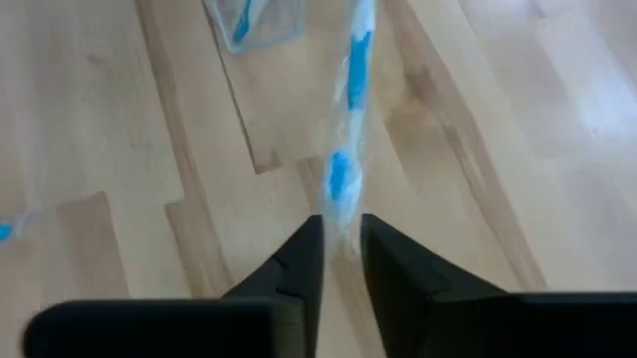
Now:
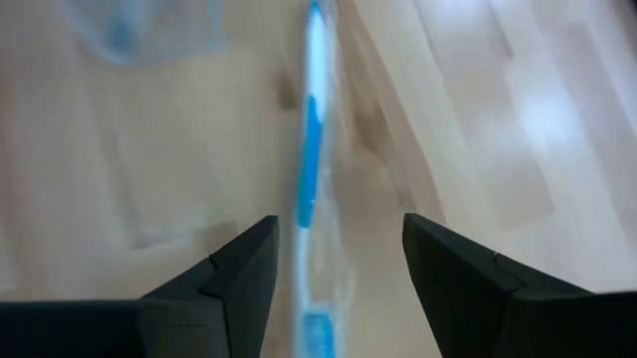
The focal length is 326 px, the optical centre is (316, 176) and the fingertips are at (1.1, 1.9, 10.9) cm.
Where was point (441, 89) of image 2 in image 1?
[477, 48]
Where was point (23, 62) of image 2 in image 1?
[186, 53]
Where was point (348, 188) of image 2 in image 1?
[403, 131]
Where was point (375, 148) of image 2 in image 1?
[423, 98]
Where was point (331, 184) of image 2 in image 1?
[387, 128]
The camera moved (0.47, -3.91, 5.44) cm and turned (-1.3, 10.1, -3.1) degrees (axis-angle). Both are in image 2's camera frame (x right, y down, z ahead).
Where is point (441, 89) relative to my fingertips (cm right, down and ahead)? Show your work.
Same point in image 1: (477, 48)
Lens distortion: small
Without the rotation = (477, 48) rotated by (1.3, -10.1, 3.1) degrees = (418, 55)
Shift in y = 55 - 89 = -34 px
Pixels from centre = 55 - 176 = -121 px
Depth = (focal length × move down - pixels from centre × move ahead) / shift = (326 × (-3.91) - (-121) × 5.44) / (-34) = (-1274.66 - (-658.24)) / (-34) = -616.42 / (-34) = 18.1 cm
Right of the camera = (x - centre x) × depth / focal length = (441 - 316) × 18.1 / 326 = 6.9 cm
Down from the camera = (y - centre y) × depth / focal length = (89 - 176) × 18.1 / 326 = -4.8 cm
From the fingertips = (right, down, depth) - fingertips = (6.9, -4.8, 18.1) - (1.1, 1.9, 10.9) = (5.8, -6.7, 7.2) cm
Between the fingers? no
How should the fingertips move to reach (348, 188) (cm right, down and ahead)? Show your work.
Same point in image 1: (403, 131)
Lens distortion: small
Without the rotation = (403, 131) rotated by (1.3, -10.1, 3.1) degrees = (346, 128)
Shift in y = 128 - 188 = -60 px
Pixels from centre = 128 - 176 = -48 px
Depth = (focal length × move down - pixels from centre × move ahead) / shift = (326 × (-3.91) - (-48) × 5.44) / (-60) = (-1274.66 - (-261.12)) / (-60) = -1013.54 / (-60) = 16.9 cm
Right of the camera = (x - centre x) × depth / focal length = (348 - 316) × 16.9 / 326 = 1.7 cm
Down from the camera = (y - centre y) × depth / focal length = (188 - 176) × 16.9 / 326 = 0.6 cm
From the fingertips = (right, down, depth) - fingertips = (1.7, 0.6, 16.9) - (1.1, 1.9, 10.9) = (0.6, -1.3, 6.0) cm
Between the fingers? no
